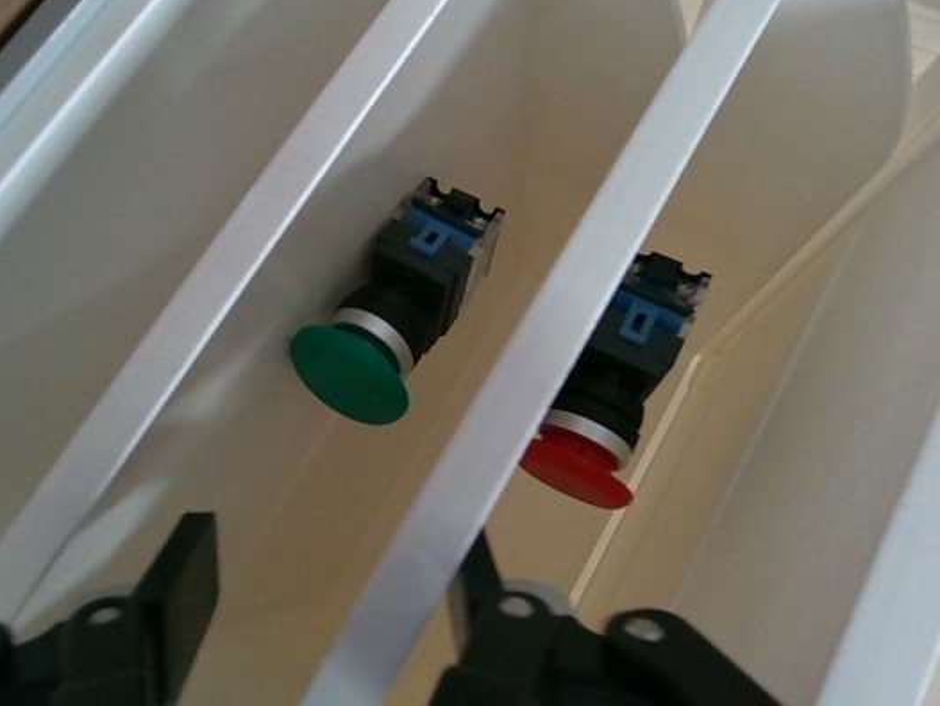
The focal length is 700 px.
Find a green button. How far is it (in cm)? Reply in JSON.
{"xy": [354, 367], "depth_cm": 19.5}
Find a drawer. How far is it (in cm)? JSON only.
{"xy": [762, 297], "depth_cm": 30.7}
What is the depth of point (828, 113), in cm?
21.0
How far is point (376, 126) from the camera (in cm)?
17.2
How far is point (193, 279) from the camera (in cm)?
14.5
